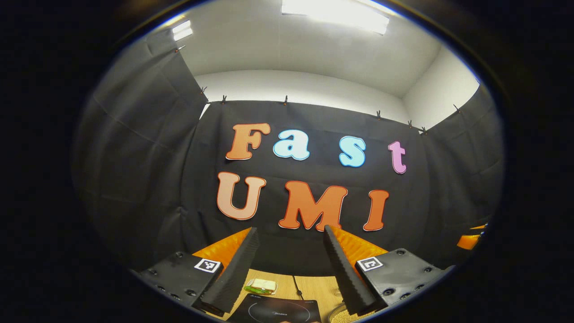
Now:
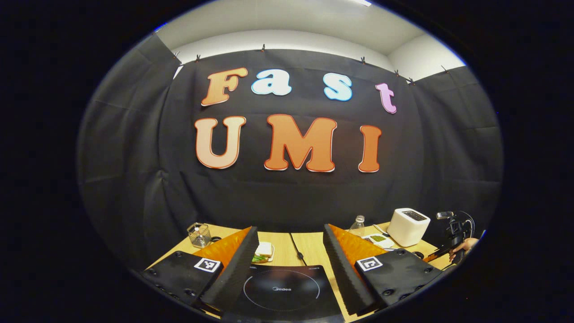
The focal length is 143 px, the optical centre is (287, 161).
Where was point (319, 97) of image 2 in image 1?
[334, 163]
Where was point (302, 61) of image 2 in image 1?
[321, 120]
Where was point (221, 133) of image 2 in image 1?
[242, 190]
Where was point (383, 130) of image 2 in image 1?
[391, 193]
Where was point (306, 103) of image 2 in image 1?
[322, 170]
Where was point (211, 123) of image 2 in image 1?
[234, 178]
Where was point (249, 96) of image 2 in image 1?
[270, 158]
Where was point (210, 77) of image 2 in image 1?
[235, 127]
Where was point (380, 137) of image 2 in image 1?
[387, 200]
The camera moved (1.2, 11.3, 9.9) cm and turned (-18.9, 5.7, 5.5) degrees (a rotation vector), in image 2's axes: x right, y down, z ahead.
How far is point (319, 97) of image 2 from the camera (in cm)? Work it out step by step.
Same point in image 1: (334, 163)
Lens distortion: too large to triangulate
Depth by eye ~ 66.9 cm
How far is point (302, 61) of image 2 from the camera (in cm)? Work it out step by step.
Same point in image 1: (321, 120)
Lens distortion: too large to triangulate
Depth by eye ~ 66.5 cm
